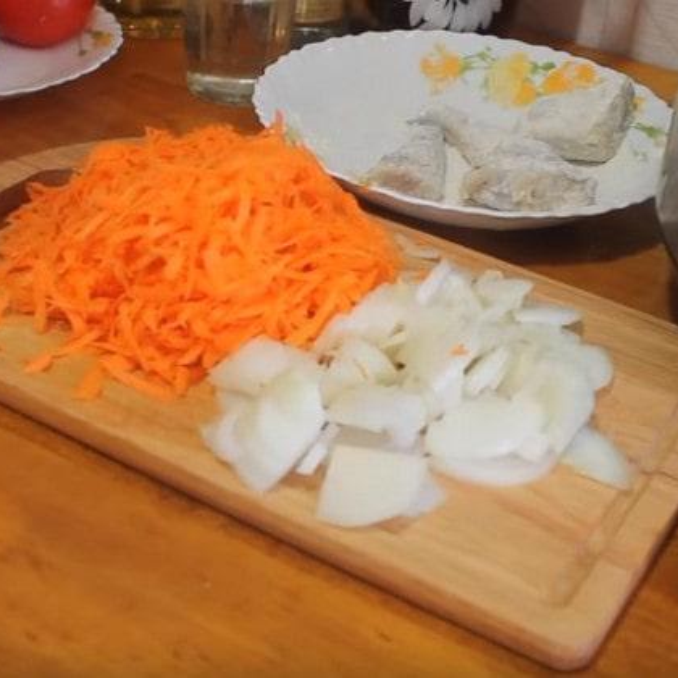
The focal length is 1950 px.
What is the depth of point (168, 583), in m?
0.653
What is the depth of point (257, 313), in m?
0.725
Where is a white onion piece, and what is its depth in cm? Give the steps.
Pixel: (496, 468)
Edge pixels: (433, 468), (554, 467)
Span in the image = √((554 - 433)² + (468 - 467)²) = 121 px
True span ≈ 4.2 cm
Depth = focal length × true span / span in the image = 1950 × 4.2 / 121 = 67.7 cm
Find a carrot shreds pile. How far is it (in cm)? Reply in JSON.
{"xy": [183, 255], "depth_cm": 72.8}
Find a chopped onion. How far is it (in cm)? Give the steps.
Pixel: (418, 399)
Edge pixels: (202, 428), (612, 373)
Span in the image = √((612 - 202)² + (428 - 373)²) = 414 px
True span ≈ 14.8 cm
Depth = focal length × true span / span in the image = 1950 × 14.8 / 414 = 69.7 cm
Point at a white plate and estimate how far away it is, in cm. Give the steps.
Pixel: (396, 89)
Edge pixels: (257, 83), (661, 160)
Span in the image = √((661 - 257)² + (160 - 83)²) = 411 px
True span ≈ 18.9 cm
Depth = focal length × true span / span in the image = 1950 × 18.9 / 411 = 89.7 cm
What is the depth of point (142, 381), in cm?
71.6
